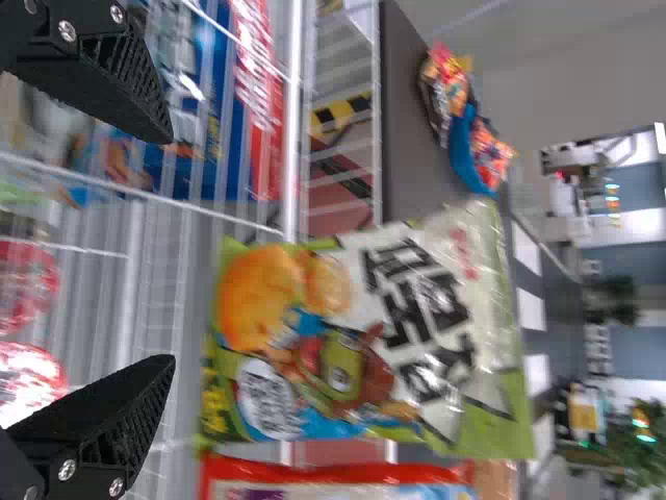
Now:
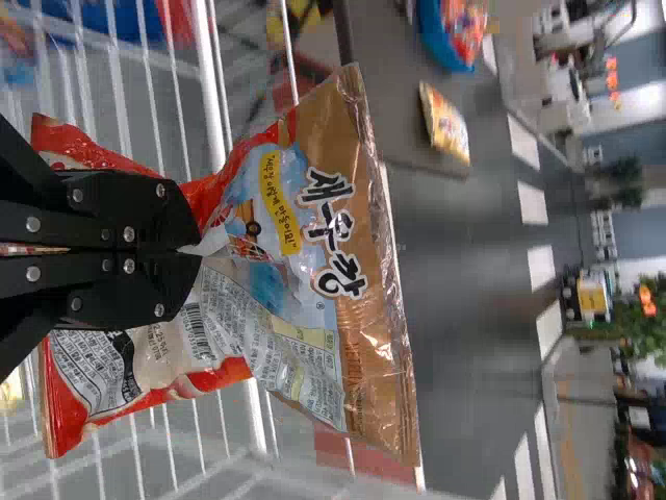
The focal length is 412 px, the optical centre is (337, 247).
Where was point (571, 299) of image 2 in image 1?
[563, 414]
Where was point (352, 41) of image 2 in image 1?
[390, 162]
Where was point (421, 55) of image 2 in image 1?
[448, 176]
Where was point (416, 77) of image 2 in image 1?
[442, 194]
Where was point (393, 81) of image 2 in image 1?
[422, 200]
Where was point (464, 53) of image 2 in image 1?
[487, 179]
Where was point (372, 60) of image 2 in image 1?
[405, 181]
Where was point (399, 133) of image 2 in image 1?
hidden
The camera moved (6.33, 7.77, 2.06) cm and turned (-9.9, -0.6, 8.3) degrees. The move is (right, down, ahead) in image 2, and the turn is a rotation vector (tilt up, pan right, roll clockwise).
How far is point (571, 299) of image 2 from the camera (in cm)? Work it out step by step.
Match in image 1: (563, 414)
Lens distortion: small
Without the rotation = (563, 414) rotated by (9.9, 0.6, -8.3) degrees = (574, 304)
Parallax in y = 304 - 299 = 5 px, too small to triangulate
Depth by eye ~ 597.6 cm
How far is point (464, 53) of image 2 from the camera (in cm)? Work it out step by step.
Match in image 1: (487, 179)
Lens distortion: small
Without the rotation = (487, 179) rotated by (9.9, 0.6, -8.3) degrees = (482, 80)
Parallax in y = 80 - 53 = 27 px
Pixels from centre = 80 - 247 = -167 px
Depth = (focal length * move down - pixels from centre * move ahead) / parallax = (412 * 7.77 - (-167) * 2.06) / 27 = (3201.24 - (-344.02)) / 27 = 3545.26 / 27 = 131.3 cm
